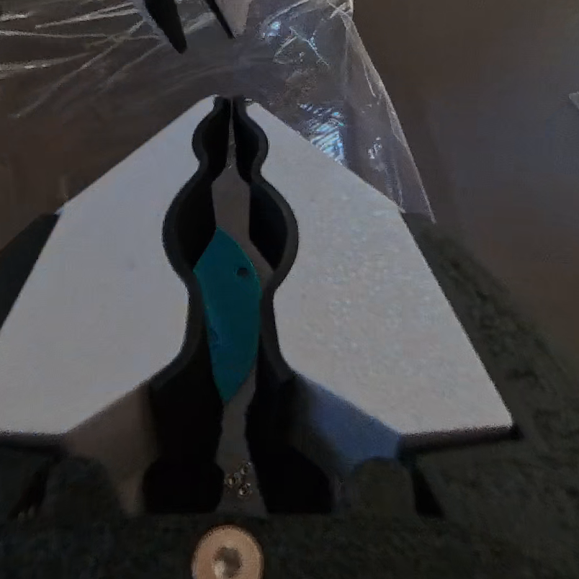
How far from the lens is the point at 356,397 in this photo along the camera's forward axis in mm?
72

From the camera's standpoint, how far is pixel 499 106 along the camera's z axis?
0.707 feet

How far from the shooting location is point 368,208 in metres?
0.098

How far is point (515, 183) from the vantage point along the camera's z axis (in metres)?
0.204

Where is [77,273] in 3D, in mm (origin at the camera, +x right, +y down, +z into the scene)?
(-31, -3, 84)

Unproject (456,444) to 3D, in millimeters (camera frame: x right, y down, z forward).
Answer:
(18, 15, 70)

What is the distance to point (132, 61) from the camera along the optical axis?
0.244 meters

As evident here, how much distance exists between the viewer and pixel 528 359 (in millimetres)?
78

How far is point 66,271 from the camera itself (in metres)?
0.083

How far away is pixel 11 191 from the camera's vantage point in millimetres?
227

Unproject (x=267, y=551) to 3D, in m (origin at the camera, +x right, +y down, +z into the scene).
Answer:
(-0.002, 0.022, 0.057)

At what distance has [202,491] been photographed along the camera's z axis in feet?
0.593
